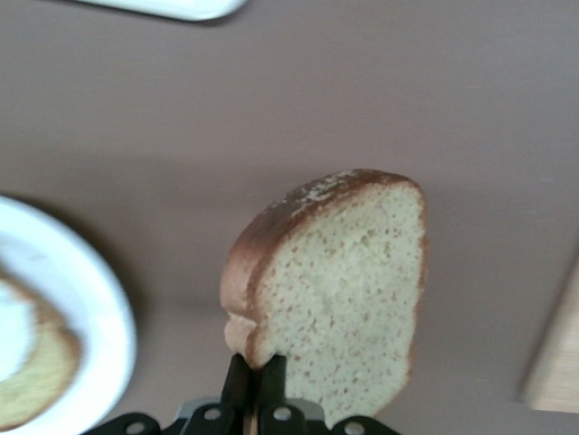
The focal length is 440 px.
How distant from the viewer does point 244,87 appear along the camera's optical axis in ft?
1.029

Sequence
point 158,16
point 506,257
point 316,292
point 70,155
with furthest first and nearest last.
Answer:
point 506,257 → point 70,155 → point 158,16 → point 316,292

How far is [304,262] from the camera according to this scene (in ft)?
0.497

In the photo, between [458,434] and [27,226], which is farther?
[458,434]

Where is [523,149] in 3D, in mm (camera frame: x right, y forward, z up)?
(189, 353, 55)

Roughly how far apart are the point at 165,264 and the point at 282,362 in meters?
0.222

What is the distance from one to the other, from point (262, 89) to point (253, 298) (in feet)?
0.688

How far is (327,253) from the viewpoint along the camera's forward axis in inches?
6.20

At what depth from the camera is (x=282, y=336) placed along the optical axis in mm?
153

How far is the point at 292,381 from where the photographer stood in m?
0.164

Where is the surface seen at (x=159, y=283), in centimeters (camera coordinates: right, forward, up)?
(-10.5, 35.3, -5.3)

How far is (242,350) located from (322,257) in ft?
0.141

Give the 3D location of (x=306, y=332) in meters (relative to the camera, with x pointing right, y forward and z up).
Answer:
(0.006, 0.160, -0.042)

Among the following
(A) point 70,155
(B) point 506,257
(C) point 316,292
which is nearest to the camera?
(C) point 316,292

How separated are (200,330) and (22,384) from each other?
137 millimetres

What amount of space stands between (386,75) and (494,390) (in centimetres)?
32.5

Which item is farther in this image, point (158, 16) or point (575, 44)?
point (575, 44)

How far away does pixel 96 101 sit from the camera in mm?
305

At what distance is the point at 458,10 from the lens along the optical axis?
31.4cm

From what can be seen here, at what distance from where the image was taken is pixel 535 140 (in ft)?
1.153

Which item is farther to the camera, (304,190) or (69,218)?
(69,218)

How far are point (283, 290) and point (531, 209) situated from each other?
306 millimetres

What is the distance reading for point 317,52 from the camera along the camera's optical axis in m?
0.312
